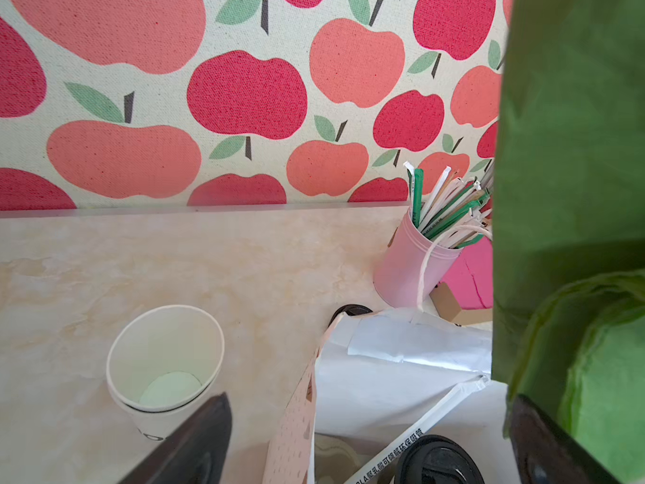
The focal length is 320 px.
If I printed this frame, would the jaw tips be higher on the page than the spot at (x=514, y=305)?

No.

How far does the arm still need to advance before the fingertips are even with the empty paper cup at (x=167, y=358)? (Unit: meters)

0.186 m along the approach axis.

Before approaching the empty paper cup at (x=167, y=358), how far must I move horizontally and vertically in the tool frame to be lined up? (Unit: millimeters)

To line the gripper up with the empty paper cup at (x=167, y=358) in its own frame, it should move 218 mm to the left and 186 mm down.

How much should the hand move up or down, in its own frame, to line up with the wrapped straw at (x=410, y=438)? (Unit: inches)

For the arm to point straight at the wrapped straw at (x=410, y=438), its up/down shift in the gripper's own frame is 8.5 in down.

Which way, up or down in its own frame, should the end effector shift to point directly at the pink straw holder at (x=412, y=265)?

To aim directly at the pink straw holder at (x=412, y=265), the end effector must shift, in its own frame, down.

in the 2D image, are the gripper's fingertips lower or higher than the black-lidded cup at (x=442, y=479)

In the 2D image, the gripper's fingertips appear higher than the black-lidded cup at (x=442, y=479).

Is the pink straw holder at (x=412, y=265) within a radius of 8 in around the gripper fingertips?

no

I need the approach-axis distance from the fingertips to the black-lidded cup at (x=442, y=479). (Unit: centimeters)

About 9.5 cm along the axis.

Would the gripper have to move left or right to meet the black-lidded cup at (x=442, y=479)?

Confirmed: right.

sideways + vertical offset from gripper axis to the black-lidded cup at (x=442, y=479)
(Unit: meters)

In the gripper frame, pointing the fingers straight at the black-lidded cup at (x=442, y=479) calls for a shift of 0.065 m to the right and 0.224 m down.

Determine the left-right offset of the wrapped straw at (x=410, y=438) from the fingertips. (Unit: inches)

It's 1.5 in to the right.

